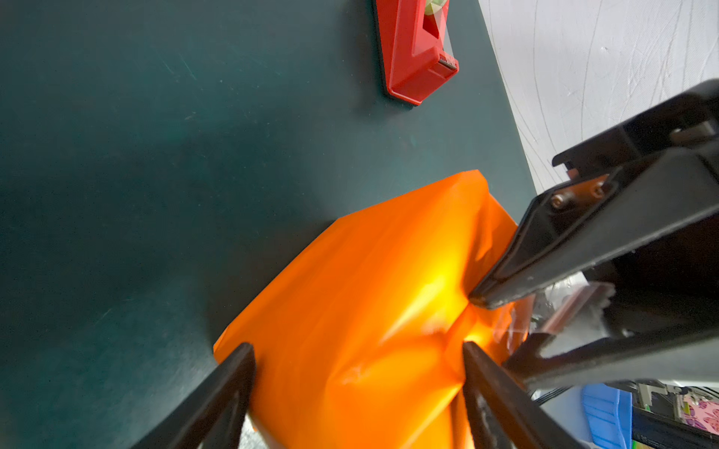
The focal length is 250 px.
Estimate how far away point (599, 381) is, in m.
0.102
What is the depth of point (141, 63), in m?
0.147
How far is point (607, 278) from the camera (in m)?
0.125
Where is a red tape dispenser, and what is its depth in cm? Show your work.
Pixel: (416, 51)
Endpoints: (381, 54), (443, 46)
Size in pixels = sqrt((443 - 381)^2 + (54 - 46)^2) = 63 px
Physical size ≈ 6.6 cm
Depth = focal length * physical size / size in pixels = 250 * 6.6 / 63 = 26.2 cm
